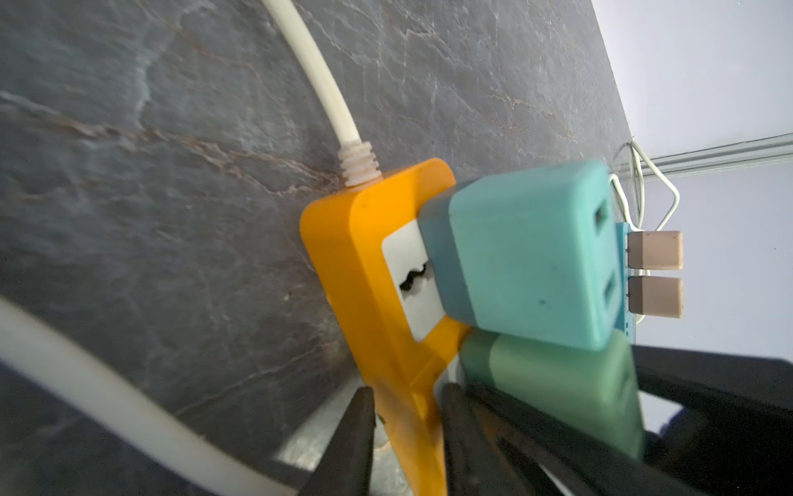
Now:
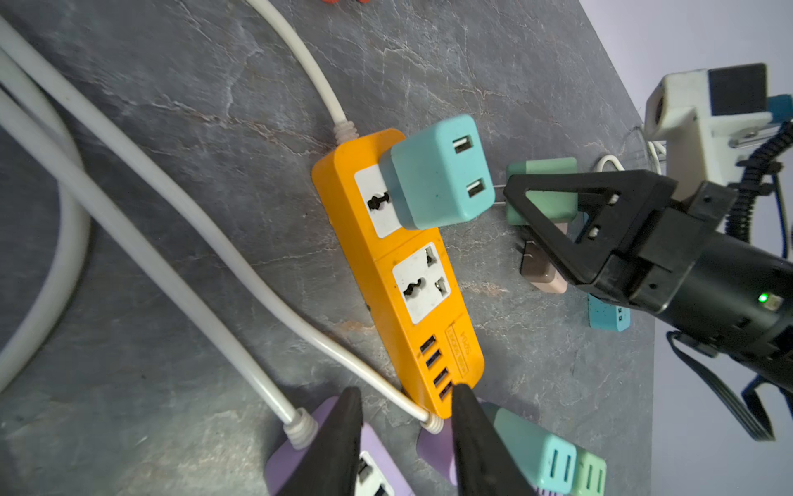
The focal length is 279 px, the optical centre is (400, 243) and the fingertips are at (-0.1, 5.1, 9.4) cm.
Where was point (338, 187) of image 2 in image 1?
[354, 264]
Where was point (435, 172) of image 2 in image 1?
[552, 267]
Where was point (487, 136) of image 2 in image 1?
[515, 156]
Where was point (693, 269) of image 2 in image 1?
out of view
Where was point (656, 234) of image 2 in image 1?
out of view
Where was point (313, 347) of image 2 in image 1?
out of view
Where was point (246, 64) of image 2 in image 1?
[181, 28]
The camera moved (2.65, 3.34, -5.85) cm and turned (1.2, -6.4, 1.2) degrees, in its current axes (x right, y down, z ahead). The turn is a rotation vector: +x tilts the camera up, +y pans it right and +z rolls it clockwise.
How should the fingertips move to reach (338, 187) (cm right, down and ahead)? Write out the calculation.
Same point in image 1: (354, 264)
Lens distortion: small
Without the rotation = (354, 264) rotated by (-1.2, 6.4, -1.2) degrees = (386, 270)
Disparity in y = 270 - 187 = 83 px
Pixels from centre = 270 - 243 = 27 px
Depth = (focal length * move down - pixels from centre * move ahead) / disparity = (279 * 3.34 - 27 * (-5.85)) / 83 = (931.86 - (-157.95)) / 83 = 1089.81 / 83 = 13.1 cm
Right of the camera = (x - centre x) * depth / focal length = (338 - 400) * 13.1 / 279 = -2.9 cm
Down from the camera = (y - centre y) * depth / focal length = (187 - 243) * 13.1 / 279 = -2.6 cm
Offset = (right, down, depth) - fingertips = (-2.9, -2.6, 13.1) - (-0.1, 5.1, 9.4) = (-2.8, -7.7, 3.7) cm
Would the fingertips close on that exact spot? no
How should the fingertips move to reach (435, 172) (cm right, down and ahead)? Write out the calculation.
Same point in image 1: (552, 267)
Lens distortion: small
Without the rotation = (552, 267) rotated by (-1.2, 6.4, -1.2) degrees = (596, 271)
Disparity in x = 596 - 435 = 161 px
Pixels from centre = 596 - 400 = 196 px
Depth = (focal length * move right - pixels from centre * move ahead) / disparity = (279 * 2.65 - 196 * (-5.85)) / 161 = (739.35 - (-1146.6)) / 161 = 1885.95 / 161 = 11.7 cm
Right of the camera: about 1.5 cm
Down from the camera: about -2.8 cm
Offset = (right, down, depth) - fingertips = (1.5, -2.8, 11.7) - (-0.1, 5.1, 9.4) = (1.6, -7.9, 2.3) cm
Would the fingertips close on that exact spot? no
